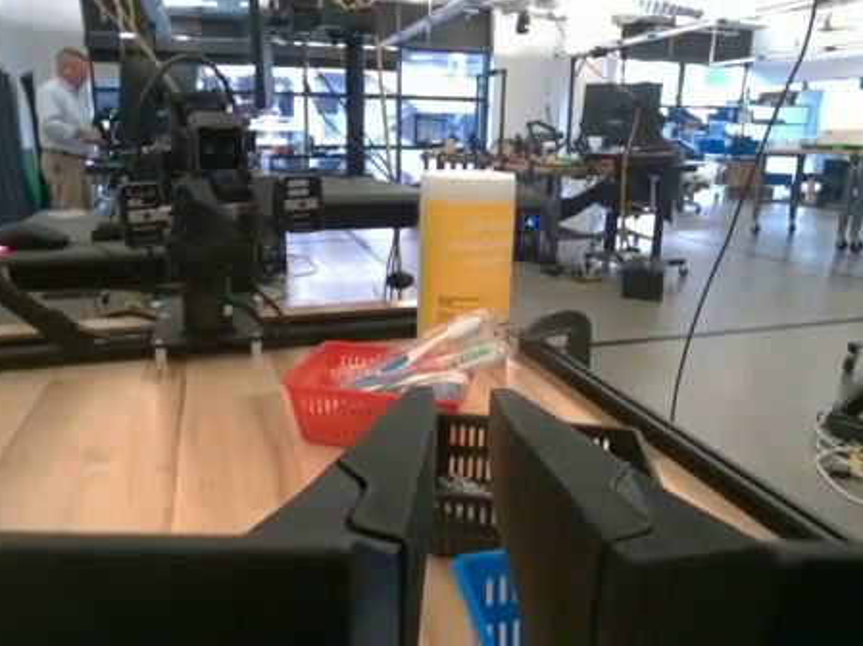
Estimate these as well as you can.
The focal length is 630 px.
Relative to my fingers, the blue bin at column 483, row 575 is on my right.
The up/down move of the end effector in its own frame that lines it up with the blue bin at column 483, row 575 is 171 millimetres down.
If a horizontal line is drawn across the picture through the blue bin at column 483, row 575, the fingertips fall above it.
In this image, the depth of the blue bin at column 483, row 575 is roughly 300 millimetres.
